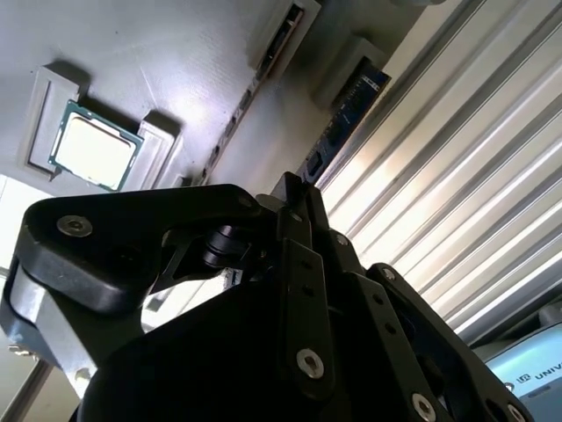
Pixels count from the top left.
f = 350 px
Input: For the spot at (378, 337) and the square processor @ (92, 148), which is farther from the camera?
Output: the square processor @ (92, 148)
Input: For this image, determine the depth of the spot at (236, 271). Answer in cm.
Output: 10.9 centimetres
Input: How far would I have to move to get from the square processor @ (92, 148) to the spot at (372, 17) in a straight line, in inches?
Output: 5.8 inches
